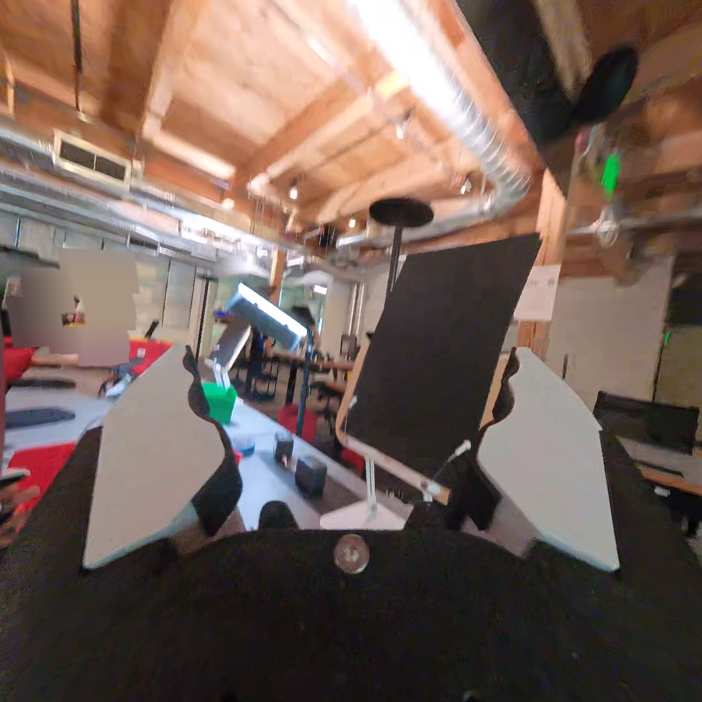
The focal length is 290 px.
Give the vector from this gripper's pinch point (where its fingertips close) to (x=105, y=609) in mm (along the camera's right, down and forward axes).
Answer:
(-38, 49, -98)

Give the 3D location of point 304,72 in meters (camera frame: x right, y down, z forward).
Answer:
(-0.429, -2.563, 2.708)

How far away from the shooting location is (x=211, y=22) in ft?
7.836

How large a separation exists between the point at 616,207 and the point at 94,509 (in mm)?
4778

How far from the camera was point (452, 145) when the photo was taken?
10.558ft

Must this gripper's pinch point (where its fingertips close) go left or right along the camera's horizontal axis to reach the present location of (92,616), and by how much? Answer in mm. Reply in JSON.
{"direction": "left", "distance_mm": 40}

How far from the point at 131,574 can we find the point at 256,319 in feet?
3.235

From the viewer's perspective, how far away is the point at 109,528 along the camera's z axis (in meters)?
0.056

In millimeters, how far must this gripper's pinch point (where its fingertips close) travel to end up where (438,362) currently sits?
410

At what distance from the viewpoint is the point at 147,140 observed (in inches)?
138.44

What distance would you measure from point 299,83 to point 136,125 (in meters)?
2.486

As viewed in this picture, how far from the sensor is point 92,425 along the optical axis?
2.811ft

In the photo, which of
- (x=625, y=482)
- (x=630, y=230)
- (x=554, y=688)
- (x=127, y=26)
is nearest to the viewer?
(x=554, y=688)

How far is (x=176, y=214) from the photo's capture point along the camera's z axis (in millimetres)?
4476

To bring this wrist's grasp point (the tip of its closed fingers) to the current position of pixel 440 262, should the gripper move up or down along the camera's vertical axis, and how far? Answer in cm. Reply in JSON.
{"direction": "up", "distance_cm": 17.8}

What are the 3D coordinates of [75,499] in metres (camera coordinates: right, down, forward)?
(-0.057, 0.031, 0.061)

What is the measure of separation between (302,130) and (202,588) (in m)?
3.944

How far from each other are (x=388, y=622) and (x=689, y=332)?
7306 millimetres

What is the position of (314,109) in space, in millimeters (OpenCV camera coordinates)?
(-372, -2463, 3008)

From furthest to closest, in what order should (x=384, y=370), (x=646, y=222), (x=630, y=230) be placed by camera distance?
(x=630, y=230), (x=646, y=222), (x=384, y=370)

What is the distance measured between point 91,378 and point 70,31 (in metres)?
3.508

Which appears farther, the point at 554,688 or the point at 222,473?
the point at 222,473

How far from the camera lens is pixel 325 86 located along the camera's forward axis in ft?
9.276

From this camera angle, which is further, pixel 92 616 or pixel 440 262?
pixel 440 262

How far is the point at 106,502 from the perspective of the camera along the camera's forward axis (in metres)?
0.061

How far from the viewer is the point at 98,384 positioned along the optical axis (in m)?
1.315

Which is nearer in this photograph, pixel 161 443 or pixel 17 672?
pixel 17 672
